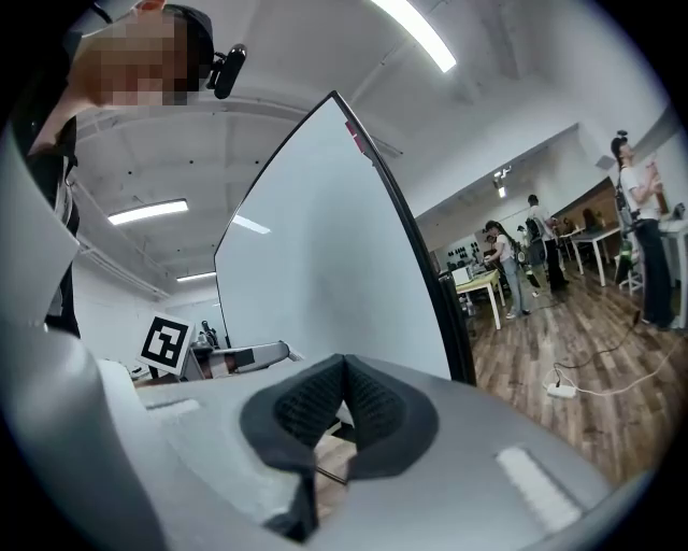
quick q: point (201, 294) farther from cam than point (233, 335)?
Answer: Yes.
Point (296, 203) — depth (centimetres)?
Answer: 41.8 cm.
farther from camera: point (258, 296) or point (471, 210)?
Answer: Point (471, 210).
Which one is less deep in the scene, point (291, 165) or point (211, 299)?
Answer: Point (291, 165).
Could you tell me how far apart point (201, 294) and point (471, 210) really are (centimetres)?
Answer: 771.5 cm.
